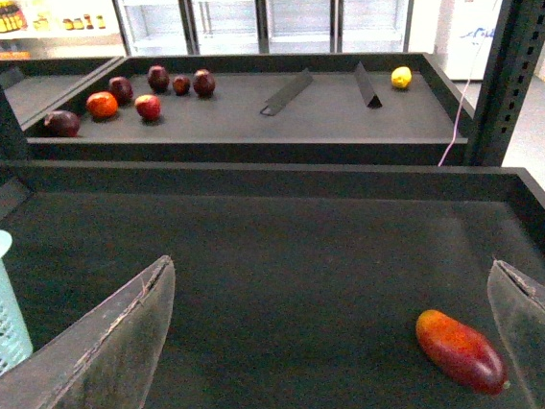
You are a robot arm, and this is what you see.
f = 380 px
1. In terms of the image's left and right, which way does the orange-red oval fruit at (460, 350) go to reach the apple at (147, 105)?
left
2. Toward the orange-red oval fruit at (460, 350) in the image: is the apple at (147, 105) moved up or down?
down
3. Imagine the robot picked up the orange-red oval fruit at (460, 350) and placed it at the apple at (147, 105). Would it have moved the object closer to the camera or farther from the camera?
farther
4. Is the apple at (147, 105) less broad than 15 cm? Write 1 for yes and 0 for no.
1
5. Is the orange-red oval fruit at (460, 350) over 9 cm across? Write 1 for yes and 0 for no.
0
